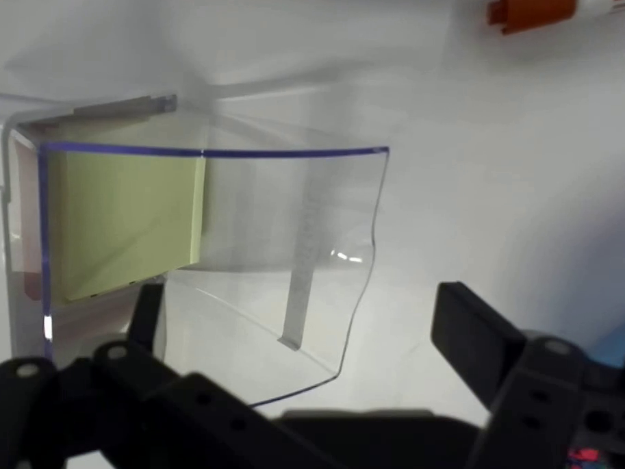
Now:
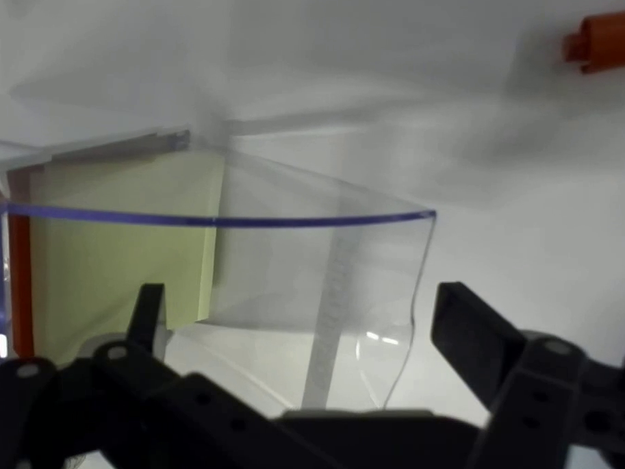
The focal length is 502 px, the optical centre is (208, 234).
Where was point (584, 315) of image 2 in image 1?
[510, 235]
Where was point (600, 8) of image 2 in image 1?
out of view
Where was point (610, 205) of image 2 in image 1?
[527, 143]
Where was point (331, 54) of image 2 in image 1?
[299, 23]
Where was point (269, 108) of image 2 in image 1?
[246, 72]
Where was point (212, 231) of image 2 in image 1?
[200, 187]
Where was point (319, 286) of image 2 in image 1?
[294, 227]
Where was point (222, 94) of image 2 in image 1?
[205, 61]
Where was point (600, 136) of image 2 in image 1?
[517, 86]
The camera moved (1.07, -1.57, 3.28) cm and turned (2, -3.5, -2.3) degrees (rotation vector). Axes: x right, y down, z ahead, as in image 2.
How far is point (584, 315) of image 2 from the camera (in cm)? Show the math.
In image 1: (510, 235)
Lens distortion: small
With the camera's turn undone = (510, 235) rotated by (-2, 3.5, 2.3) degrees = (553, 266)
Parallax in y = 266 - 315 = -49 px
Pixels from centre = 266 - 234 = 32 px
Depth = (focal length * move down - pixels from centre * move ahead) / parallax = (502 * (-1.57) - 32 * 3.28) / (-49) = (-788.14 - 104.96) / (-49) = -893.1 / (-49) = 18.2 cm
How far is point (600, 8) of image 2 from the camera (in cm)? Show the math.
In image 1: out of view, so can't triangulate
Estimated depth: about 16.2 cm
